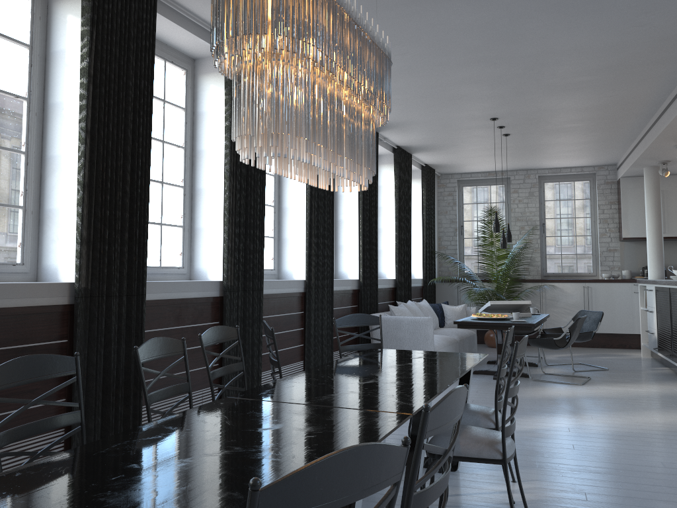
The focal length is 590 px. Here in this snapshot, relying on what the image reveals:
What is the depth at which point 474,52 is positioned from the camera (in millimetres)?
5408

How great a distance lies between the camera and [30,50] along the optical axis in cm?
373

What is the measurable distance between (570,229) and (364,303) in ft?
17.7

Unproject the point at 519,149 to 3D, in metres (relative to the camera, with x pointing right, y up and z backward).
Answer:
(2.96, 1.31, -9.55)

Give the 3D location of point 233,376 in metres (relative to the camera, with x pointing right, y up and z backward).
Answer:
(-0.90, -1.24, -5.00)

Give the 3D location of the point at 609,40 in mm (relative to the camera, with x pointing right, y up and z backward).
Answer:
(2380, 1664, -5138)

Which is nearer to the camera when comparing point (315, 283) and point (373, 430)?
point (373, 430)

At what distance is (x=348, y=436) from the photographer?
2024mm

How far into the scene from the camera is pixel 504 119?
7.70 metres

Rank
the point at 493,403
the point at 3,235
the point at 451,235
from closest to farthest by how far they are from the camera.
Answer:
the point at 3,235 < the point at 493,403 < the point at 451,235

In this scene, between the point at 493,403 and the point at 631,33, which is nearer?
the point at 631,33

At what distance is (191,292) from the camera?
15.1 feet

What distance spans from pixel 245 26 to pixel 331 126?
21.3 inches

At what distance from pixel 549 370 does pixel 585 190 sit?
4550mm

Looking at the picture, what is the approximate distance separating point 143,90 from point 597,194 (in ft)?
30.2

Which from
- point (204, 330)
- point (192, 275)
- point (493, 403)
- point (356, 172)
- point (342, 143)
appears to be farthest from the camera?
point (493, 403)

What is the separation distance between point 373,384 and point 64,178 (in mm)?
2322

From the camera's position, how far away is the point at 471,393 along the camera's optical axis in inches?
246

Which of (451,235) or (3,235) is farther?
(451,235)

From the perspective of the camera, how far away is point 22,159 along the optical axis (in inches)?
145

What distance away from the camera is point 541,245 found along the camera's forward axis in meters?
11.2

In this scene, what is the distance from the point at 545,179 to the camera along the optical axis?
11.3 metres

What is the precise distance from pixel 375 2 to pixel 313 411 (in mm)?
3215
